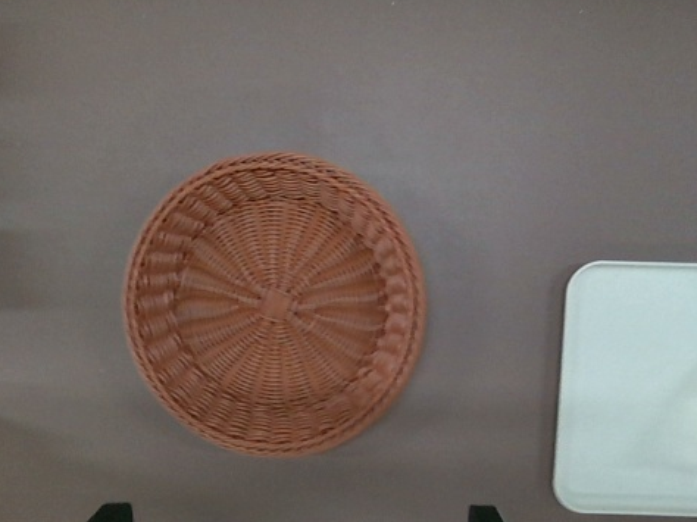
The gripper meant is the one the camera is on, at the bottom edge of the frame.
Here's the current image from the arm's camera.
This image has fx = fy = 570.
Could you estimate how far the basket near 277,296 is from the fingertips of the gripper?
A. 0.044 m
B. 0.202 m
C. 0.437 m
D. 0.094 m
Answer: C
